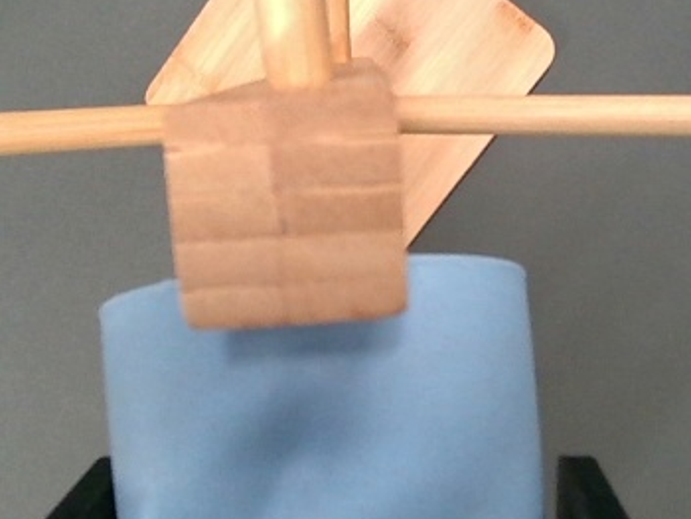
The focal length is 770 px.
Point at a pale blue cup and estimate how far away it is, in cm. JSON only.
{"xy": [330, 490], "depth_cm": 11.2}
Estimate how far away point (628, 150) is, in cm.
43.0
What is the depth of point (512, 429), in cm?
12.3
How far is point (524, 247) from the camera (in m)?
0.439
